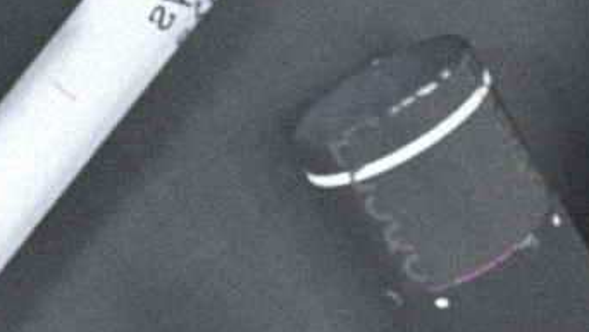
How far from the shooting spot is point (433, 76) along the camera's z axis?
0.368ft

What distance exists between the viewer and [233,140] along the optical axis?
131mm

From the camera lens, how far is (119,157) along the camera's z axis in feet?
0.419

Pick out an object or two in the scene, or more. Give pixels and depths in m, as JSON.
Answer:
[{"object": "battery", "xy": [472, 250], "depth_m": 0.114}, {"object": "marker", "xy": [107, 52], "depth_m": 0.113}]

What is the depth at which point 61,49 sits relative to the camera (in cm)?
11.3

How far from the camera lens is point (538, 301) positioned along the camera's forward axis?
11.7cm
